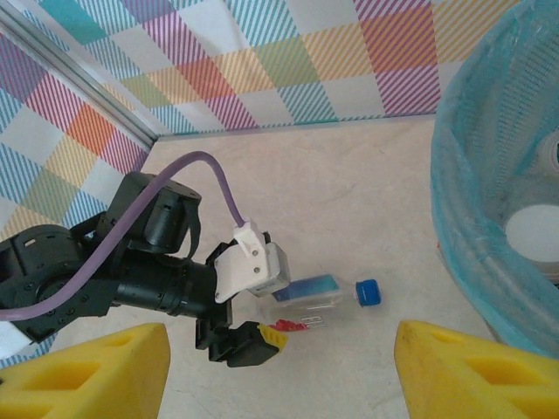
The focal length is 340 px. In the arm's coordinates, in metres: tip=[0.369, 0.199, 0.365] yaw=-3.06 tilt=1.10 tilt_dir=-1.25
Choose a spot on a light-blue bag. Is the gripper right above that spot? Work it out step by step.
Light-blue bag: at (458, 183)
Where the gripper would land: (420, 412)
Error right in the image ≈ 0.064 m
Error up in the image ≈ 0.078 m
Image right, in the arm's axes = (cos(yaw), sin(yaw)) = (cos(-3.06), sin(-3.06)) = (-0.997, -0.082)
Image up, in the arm's axes = (-sin(yaw), cos(yaw)) = (0.082, -0.997)
Move = error right × image right + error up × image up = 0.064 × (-0.997, -0.082) + 0.078 × (0.082, -0.997) = (-0.057, -0.083) m
New position = tip + move = (0.369, 0.199) + (-0.057, -0.083) = (0.312, 0.116) m
Distance to move = √((-0.057)² + (-0.083)²) = 0.101 m
Lined up (within 0.02 m)? 0.101 ≥ 0.02, so no
